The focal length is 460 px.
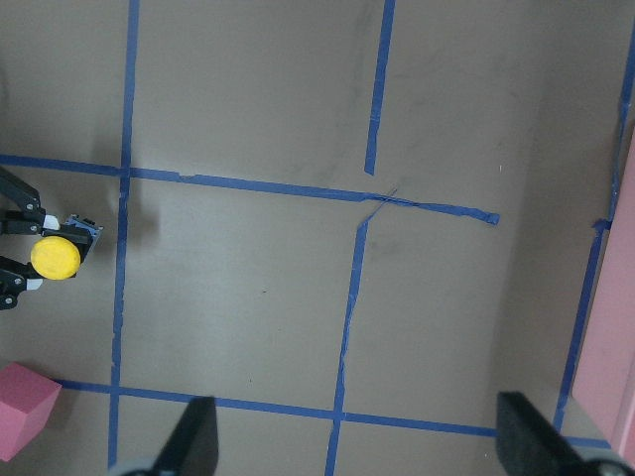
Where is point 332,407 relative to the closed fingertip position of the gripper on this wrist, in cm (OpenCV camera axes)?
(0.3, 12.1, 33.1)

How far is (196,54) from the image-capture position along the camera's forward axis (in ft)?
1.45

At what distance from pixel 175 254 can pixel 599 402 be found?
0.43 meters

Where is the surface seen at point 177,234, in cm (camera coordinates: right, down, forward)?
(-14.4, -0.5, 46.8)

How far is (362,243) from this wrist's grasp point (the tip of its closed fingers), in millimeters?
311

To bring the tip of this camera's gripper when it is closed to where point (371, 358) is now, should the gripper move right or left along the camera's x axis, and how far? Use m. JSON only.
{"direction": "right", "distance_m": 0.043}

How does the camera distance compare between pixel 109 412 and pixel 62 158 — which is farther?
pixel 109 412

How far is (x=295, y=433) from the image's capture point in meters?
0.50

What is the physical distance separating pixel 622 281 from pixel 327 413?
1.042 ft

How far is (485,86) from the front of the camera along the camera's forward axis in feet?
1.45

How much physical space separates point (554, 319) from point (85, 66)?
532 mm

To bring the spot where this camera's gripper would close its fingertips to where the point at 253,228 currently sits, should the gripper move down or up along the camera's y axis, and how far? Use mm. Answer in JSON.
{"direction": "up", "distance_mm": 69}

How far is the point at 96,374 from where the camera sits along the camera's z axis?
0.49 m

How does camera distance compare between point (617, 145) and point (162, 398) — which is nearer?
point (617, 145)

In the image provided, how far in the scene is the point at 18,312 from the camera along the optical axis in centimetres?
48.4

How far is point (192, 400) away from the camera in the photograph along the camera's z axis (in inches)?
19.45

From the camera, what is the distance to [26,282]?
0.38m

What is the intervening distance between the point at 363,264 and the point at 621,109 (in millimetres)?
290

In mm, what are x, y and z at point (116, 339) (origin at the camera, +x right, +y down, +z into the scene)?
(-214, 106, 486)

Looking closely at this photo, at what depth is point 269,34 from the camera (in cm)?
43.7

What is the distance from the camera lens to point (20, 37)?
0.44 metres

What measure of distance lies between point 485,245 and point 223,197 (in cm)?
26.7

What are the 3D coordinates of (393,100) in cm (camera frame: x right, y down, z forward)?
(7.2, -13.4, 44.4)

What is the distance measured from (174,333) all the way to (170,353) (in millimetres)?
23
